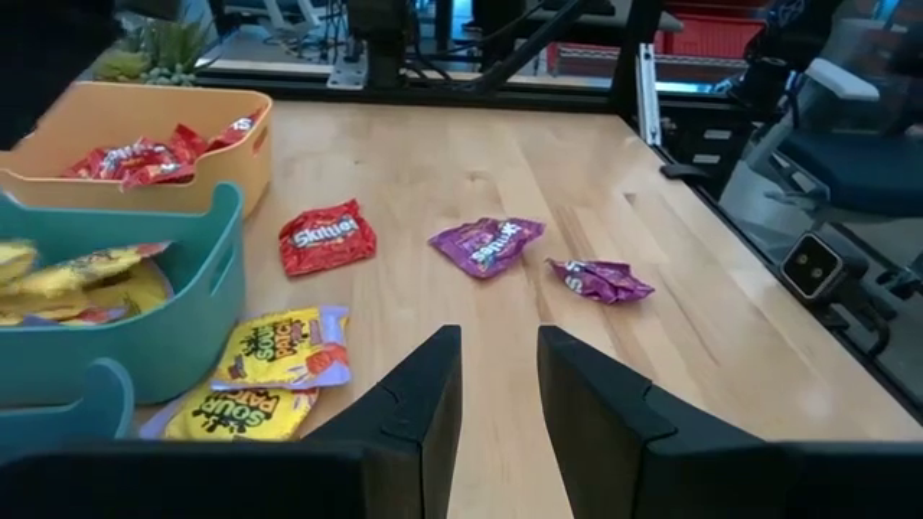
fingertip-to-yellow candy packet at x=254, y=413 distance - 20.2 cm.
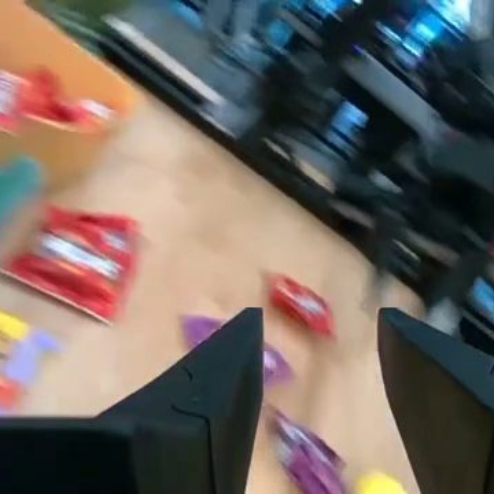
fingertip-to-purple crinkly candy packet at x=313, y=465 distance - 26.9 cm.
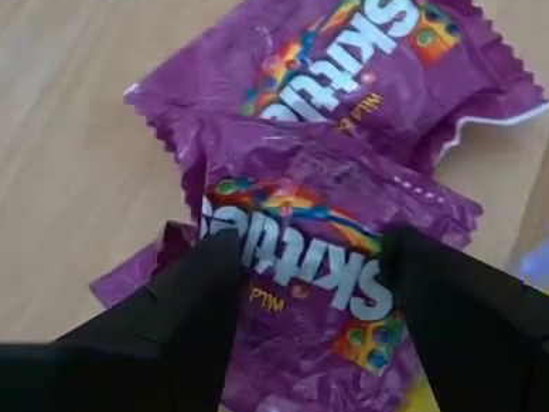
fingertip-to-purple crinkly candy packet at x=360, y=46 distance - 5.0 cm.
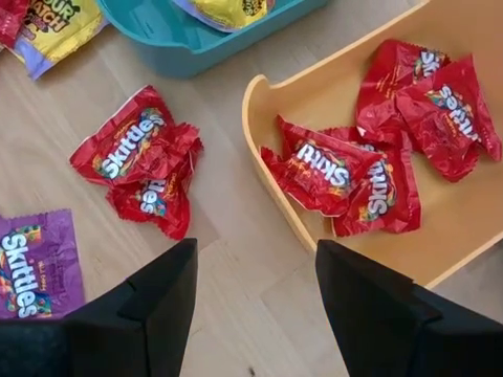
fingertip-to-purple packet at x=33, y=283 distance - 19.3 cm.
